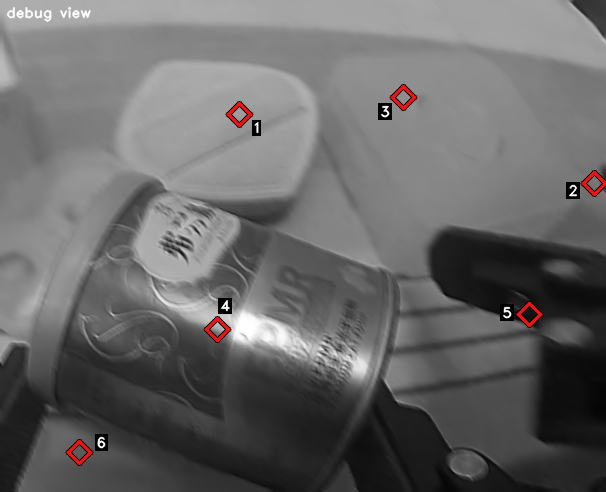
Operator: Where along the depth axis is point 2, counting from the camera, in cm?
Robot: Its depth is about 22.8 cm.
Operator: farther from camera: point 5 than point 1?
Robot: No.
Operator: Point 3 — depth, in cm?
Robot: About 18.3 cm from the camera.
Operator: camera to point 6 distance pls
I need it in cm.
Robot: I'd estimate 12.1 cm.
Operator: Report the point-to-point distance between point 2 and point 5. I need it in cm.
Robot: The distance is about 15.1 cm.
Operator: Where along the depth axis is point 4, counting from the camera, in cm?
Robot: I'd estimate 9.3 cm.
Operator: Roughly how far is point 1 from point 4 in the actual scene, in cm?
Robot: They're about 9.7 cm apart.
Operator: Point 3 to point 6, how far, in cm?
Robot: Roughly 15.1 cm in a straight line.
